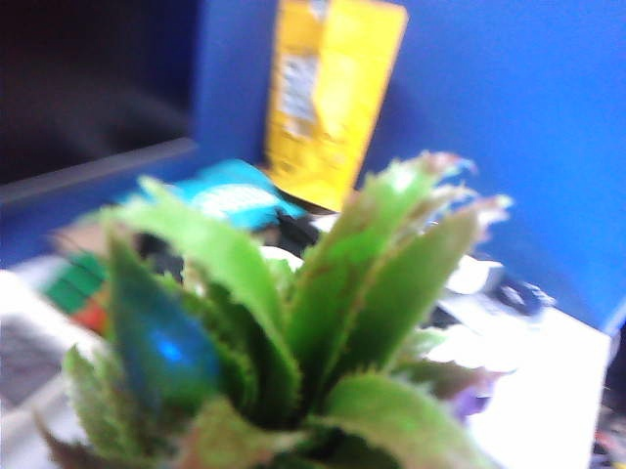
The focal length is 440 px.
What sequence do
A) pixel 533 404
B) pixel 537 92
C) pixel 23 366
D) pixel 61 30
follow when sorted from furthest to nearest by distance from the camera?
pixel 537 92 > pixel 533 404 > pixel 23 366 > pixel 61 30

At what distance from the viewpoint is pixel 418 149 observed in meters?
0.665

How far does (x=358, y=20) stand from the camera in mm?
556

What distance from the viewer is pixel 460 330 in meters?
0.518

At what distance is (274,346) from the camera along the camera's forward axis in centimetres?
8.8

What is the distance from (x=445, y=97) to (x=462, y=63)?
46mm

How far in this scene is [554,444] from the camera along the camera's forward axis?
1.476 ft

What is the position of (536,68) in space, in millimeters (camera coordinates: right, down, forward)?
(266, -206, 551)

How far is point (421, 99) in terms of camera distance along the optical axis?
2.093ft

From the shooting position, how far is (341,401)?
86mm

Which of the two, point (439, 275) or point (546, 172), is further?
point (546, 172)

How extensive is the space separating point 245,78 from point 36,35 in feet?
1.282

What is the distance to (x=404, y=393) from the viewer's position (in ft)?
0.254

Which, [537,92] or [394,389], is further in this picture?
[537,92]

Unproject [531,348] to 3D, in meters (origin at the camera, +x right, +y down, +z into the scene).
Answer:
(0.266, 0.143, 0.566)

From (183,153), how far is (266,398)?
396 millimetres

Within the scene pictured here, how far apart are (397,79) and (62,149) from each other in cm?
46.5

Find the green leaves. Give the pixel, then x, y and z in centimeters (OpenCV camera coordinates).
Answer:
(323, 313), at (0.0, 1.6, 9.0)
